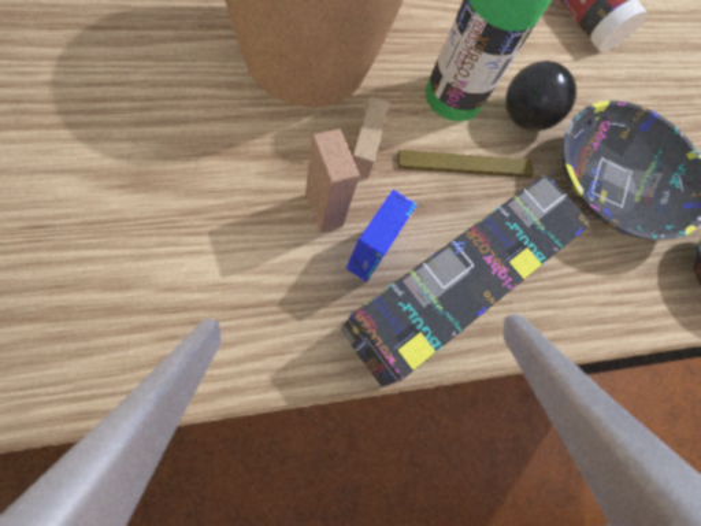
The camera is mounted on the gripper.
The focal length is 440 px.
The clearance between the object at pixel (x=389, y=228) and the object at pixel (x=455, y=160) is 0.06 m.
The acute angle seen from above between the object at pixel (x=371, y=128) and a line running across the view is 76°.
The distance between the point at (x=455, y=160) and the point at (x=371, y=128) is 0.08 m.
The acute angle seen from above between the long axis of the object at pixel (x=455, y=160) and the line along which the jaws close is 1°.
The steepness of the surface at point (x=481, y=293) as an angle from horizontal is 0°.
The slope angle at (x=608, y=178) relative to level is 0°.
